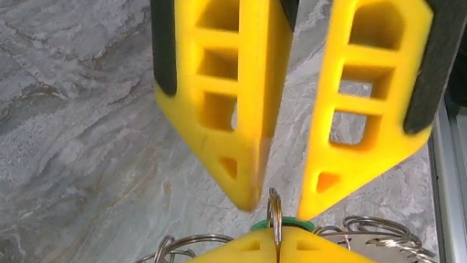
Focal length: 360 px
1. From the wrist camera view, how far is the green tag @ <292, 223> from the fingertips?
8 mm
